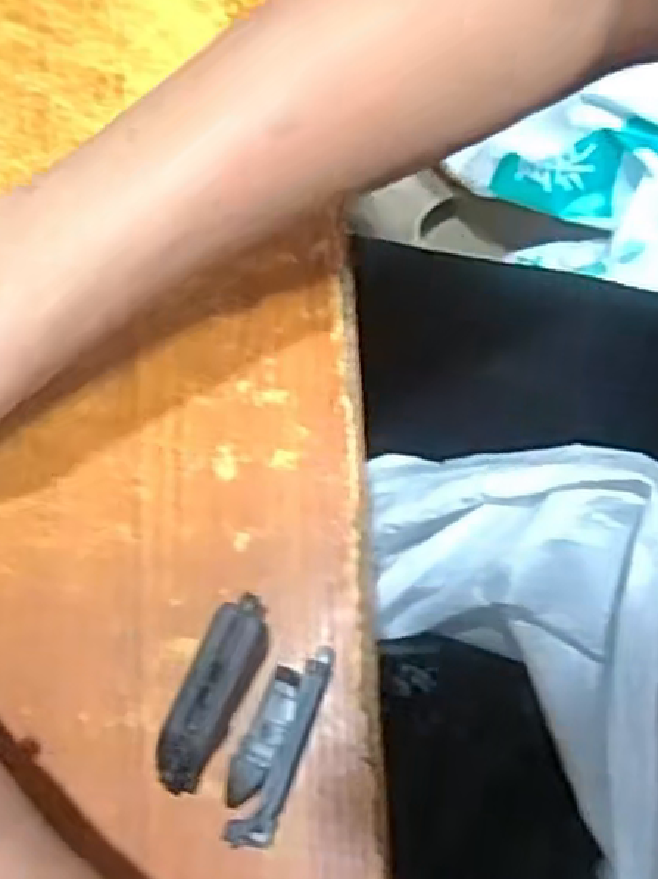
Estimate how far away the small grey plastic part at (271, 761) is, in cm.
37.5
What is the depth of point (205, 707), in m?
0.365
